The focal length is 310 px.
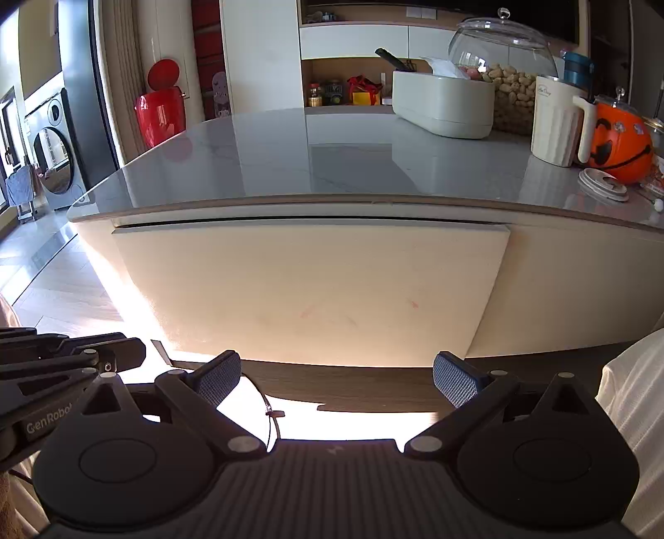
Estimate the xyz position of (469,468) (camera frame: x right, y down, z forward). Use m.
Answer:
(0.025, 0.036, 0.049)

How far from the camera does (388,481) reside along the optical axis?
47 millimetres

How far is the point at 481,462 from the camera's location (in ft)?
0.163

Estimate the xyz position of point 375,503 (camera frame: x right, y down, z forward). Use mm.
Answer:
(6, 37, 43)

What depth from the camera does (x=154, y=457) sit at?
4.7cm

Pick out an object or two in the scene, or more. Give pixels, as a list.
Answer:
- jar (504, 79)
- box (442, 106)
- jug (558, 125)
- table (291, 166)

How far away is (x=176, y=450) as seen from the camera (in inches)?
2.02

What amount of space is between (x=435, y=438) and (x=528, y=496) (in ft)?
0.086

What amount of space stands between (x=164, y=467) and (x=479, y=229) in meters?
0.282

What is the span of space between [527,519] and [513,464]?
0.58 inches

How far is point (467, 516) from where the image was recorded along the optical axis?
1.49 inches

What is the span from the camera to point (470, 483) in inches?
1.77

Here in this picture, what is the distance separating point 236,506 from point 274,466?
1.2cm

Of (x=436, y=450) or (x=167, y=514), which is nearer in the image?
(x=167, y=514)

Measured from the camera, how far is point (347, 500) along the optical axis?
0.044 metres

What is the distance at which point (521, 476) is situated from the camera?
0.143 feet
